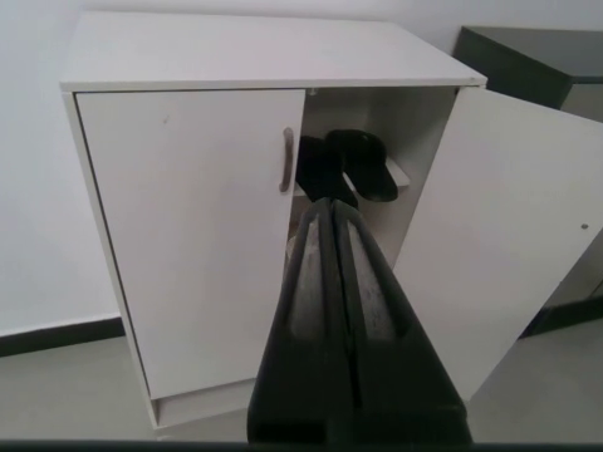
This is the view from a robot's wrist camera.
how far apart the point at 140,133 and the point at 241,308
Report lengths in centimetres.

About 33.5 centimetres

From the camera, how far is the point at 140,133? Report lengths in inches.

About 16.4 inches

